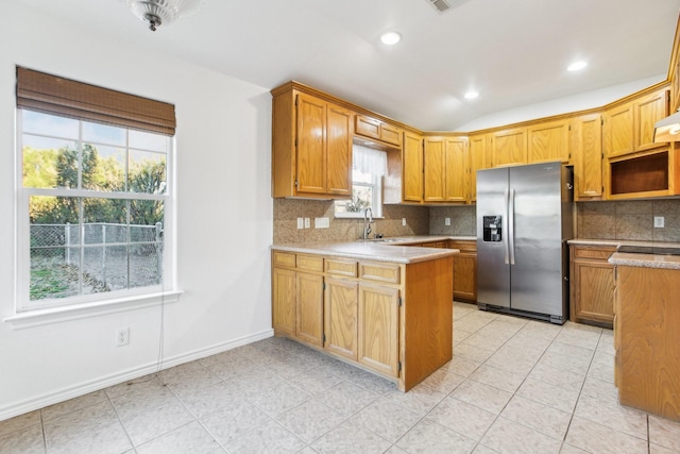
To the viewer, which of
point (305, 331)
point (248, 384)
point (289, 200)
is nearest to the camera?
point (248, 384)

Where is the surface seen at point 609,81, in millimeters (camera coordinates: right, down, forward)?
(2954, -1597, 3549)

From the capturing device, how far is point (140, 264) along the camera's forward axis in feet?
8.13

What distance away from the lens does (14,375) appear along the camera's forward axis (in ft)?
6.30

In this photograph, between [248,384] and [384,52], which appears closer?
[248,384]

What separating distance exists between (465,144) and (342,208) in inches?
83.0

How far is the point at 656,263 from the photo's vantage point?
1839 mm

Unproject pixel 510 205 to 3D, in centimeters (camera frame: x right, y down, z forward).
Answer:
(198, -25, 376)

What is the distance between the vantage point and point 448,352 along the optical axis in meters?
2.58

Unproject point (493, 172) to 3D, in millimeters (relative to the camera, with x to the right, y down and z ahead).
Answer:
(1861, -657, 3922)

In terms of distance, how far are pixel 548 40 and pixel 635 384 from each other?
2666 mm

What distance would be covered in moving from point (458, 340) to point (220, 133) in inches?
113

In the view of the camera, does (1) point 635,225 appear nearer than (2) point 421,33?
No

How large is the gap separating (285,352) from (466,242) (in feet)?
9.25

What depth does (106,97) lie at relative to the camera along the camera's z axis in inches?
87.4

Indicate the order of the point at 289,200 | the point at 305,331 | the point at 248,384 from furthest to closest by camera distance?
the point at 289,200 > the point at 305,331 > the point at 248,384

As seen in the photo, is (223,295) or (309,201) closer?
(223,295)

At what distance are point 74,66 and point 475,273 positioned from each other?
4.43 m

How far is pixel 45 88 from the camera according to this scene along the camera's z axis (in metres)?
2.00

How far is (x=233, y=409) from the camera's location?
6.38 feet

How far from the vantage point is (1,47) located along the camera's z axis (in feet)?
6.16

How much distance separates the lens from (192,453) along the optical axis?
158cm

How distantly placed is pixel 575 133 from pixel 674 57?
1.23 metres
